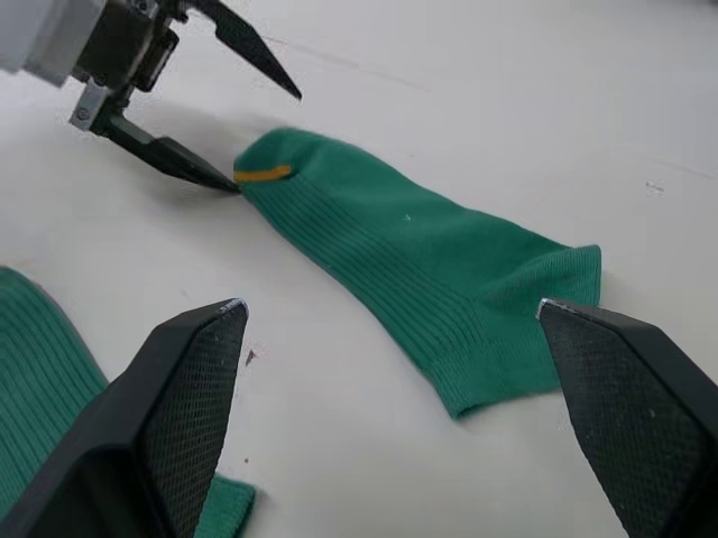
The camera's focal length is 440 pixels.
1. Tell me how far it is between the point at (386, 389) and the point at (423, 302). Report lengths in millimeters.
45 millimeters
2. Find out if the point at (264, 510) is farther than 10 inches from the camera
nope
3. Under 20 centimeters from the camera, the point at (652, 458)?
yep
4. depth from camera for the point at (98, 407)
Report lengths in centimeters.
6 centimeters
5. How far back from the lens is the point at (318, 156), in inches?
10 inches
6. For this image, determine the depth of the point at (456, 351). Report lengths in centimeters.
18 centimeters
